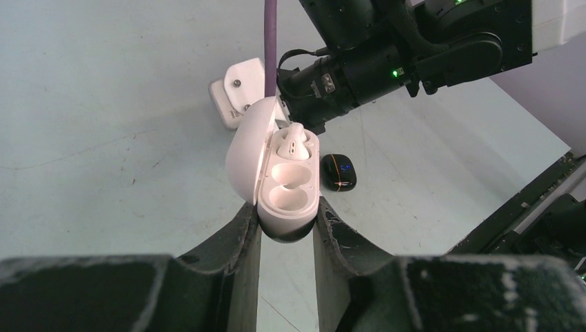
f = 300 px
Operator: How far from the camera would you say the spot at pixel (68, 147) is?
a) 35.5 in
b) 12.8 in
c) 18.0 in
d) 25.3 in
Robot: b
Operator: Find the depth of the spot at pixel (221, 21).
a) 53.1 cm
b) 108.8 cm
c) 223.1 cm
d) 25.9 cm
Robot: a
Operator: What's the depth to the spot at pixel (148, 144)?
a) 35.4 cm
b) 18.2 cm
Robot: a
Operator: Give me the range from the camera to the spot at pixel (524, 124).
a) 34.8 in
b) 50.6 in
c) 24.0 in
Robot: c
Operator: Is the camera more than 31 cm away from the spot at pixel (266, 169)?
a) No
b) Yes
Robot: a
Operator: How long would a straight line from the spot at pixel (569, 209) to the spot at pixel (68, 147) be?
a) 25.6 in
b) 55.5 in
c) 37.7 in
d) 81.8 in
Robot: a
